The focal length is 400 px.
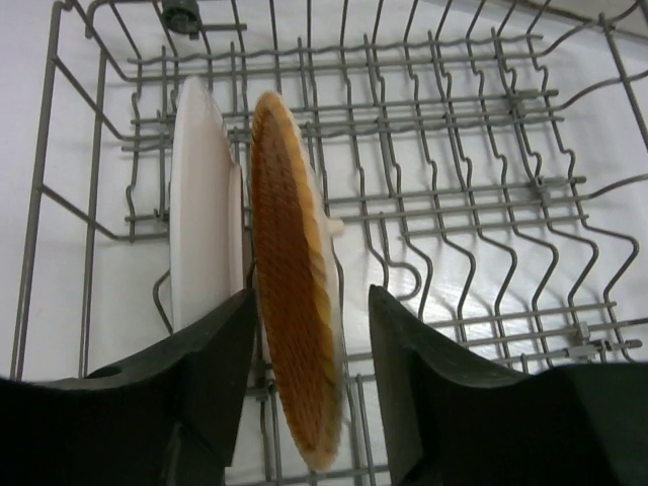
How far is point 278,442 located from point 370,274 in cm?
12.9

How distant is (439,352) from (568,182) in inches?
11.87

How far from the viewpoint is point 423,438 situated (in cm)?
6.8

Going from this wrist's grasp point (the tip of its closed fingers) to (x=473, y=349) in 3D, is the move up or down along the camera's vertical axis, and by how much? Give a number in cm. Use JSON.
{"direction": "down", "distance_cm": 5.4}

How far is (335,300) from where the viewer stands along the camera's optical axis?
0.403ft

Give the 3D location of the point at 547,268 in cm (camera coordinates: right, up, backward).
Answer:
(16.8, -1.7, -30.3)

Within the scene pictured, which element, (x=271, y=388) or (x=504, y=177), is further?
(x=504, y=177)

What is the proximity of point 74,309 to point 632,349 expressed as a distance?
399mm

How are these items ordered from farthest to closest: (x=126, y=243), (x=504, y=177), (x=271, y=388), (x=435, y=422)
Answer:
(x=504, y=177), (x=126, y=243), (x=271, y=388), (x=435, y=422)

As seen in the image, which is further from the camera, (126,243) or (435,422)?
(126,243)

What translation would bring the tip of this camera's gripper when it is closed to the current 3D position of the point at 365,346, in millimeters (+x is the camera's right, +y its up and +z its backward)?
(32, -51, -130)

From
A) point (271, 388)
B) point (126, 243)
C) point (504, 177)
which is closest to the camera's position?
point (271, 388)

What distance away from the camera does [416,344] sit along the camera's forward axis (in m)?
0.09

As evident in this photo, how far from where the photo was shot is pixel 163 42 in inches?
13.69

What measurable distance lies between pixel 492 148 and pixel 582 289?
5.12 inches

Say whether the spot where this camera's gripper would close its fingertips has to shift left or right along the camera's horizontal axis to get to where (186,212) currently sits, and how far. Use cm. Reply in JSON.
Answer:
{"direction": "left", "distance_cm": 3.6}

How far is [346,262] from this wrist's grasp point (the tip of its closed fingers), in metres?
0.15

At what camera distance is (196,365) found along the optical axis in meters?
0.08

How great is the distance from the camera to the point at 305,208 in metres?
0.12

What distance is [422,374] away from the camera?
7.3cm

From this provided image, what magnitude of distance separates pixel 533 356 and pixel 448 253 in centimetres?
9.3

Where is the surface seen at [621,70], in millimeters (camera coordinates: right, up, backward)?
(234, 139, -314)

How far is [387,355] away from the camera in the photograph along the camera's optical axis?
0.10m

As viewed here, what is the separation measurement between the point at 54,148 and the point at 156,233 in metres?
0.11

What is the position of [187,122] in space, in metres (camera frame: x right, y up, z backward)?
(-0.044, 0.040, -0.128)

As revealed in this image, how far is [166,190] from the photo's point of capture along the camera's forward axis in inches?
12.07

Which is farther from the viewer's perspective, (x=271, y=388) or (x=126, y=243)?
(x=126, y=243)
